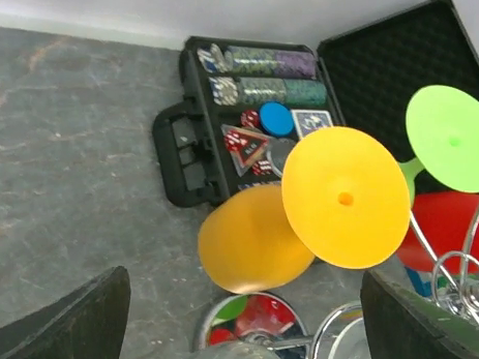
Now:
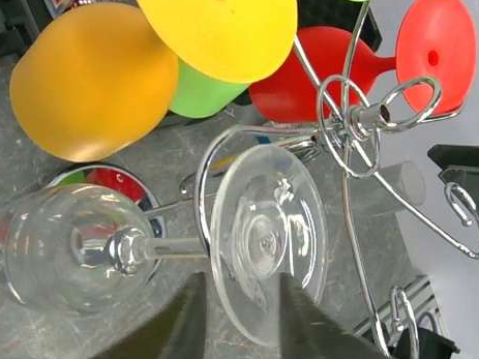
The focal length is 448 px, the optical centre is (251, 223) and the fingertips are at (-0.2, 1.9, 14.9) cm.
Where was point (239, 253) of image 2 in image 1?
out of view
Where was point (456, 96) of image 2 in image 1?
out of view
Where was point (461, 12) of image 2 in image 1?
out of view
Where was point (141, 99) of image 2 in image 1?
[286, 261]
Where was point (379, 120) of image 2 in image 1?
out of view
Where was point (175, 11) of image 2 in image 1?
[310, 217]
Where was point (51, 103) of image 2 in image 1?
[225, 256]
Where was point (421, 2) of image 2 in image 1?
out of view
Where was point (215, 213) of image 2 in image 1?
out of view
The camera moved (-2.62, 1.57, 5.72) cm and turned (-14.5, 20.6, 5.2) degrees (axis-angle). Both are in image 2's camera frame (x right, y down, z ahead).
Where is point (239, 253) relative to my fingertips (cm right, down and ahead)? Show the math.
In image 1: out of view, so can't triangulate
Depth ≈ 14.7 cm
Right of the camera = (x - centre x) * depth / focal length = (239 - 251) * 14.7 / 448 = -0.4 cm
Down from the camera = (y - centre y) * depth / focal length = (253 - 223) * 14.7 / 448 = 1.0 cm
From the fingertips = (right, down, depth) - fingertips = (-0.4, 1.0, 14.7) - (-0.2, 1.9, 14.9) = (-0.2, -0.9, -0.2) cm
Is that point where the fingertips would close? maybe
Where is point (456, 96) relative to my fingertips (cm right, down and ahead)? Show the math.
In image 1: out of view, so can't triangulate
Depth ≈ 29.0 cm
Right of the camera = (x - centre x) * depth / focal length = (456 - 251) * 29.0 / 448 = 13.3 cm
Down from the camera = (y - centre y) * depth / focal length = (96 - 223) * 29.0 / 448 = -8.2 cm
From the fingertips = (right, down, depth) - fingertips = (13.3, -8.2, 29.0) - (-0.2, 1.9, 14.9) = (13.5, -10.1, 14.1) cm
Is that point where the fingertips would close? no
